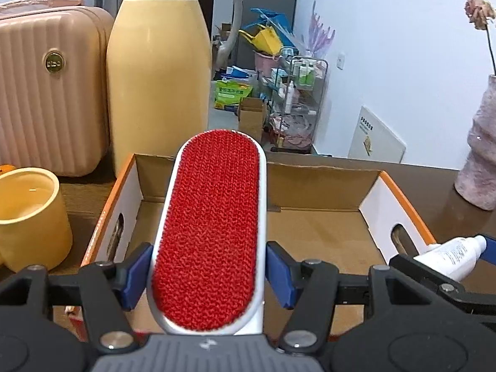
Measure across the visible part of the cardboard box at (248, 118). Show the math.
Real size ≈ 17.6 cm
Edge pixels: (238, 117), (263, 121)
Apparent size = √((263 - 238)² + (121 - 117)²) = 25 px
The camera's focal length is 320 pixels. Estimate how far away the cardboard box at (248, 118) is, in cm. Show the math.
Distance from the camera = focal length · real size / apparent size = 320 · 17.6 / 25 = 225.3 cm
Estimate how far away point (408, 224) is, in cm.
30.4
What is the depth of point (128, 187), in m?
0.34
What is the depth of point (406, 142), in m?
1.03
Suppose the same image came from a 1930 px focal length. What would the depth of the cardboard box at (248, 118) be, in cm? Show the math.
Distance from the camera = focal length · real size / apparent size = 1930 · 17.6 / 25 = 1358.7 cm
